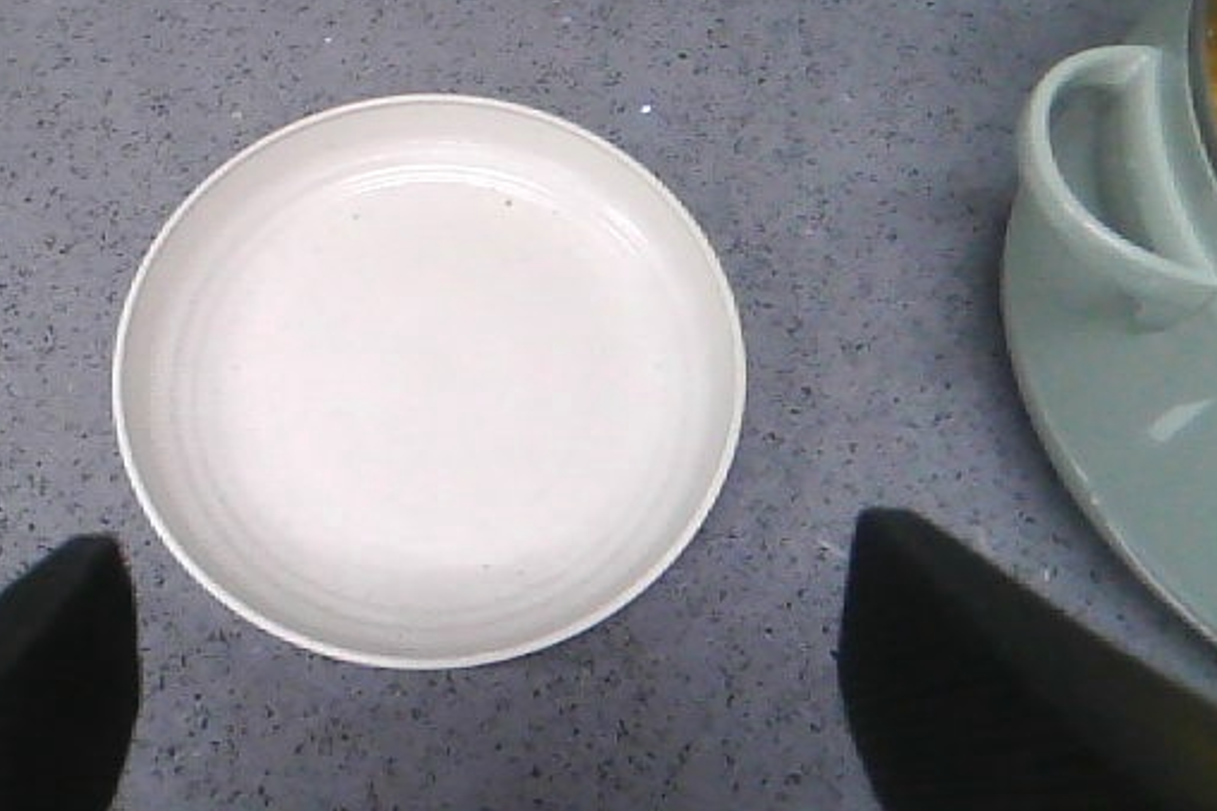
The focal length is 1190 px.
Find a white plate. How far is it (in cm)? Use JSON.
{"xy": [431, 340], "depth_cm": 39.2}
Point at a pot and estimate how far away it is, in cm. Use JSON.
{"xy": [1144, 235], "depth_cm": 29.6}
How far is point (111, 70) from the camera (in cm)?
45.3
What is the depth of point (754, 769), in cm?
33.7
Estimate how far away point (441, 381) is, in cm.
38.4
